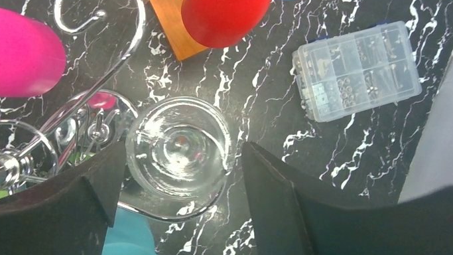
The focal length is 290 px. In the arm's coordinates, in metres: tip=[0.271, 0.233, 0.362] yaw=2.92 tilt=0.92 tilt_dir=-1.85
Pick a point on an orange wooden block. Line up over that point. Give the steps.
Orange wooden block: at (168, 8)
Spot straight below the gripper: (182, 147)
Gap right in the image: about 0.003 m
Gap up in the image: about 0.203 m
Image right, in the arm's axes = (cos(yaw), sin(yaw)) = (cos(2.92), sin(2.92)) = (-0.976, 0.220)
Image up, in the arm's axes = (-sin(yaw), cos(yaw)) = (-0.220, -0.976)
Move = gap right * image right + gap up * image up = 0.003 * (-0.976, 0.220) + 0.203 * (-0.220, -0.976) = (-0.048, -0.197) m
Target = tip + move = (0.271, 0.233) + (-0.048, -0.197) = (0.223, 0.036) m
Length of the move = sqrt((-0.048)^2 + (-0.197)^2) = 0.203 m
Lined up before the move (within 0.02 m)? 0.203 >= 0.02, so no
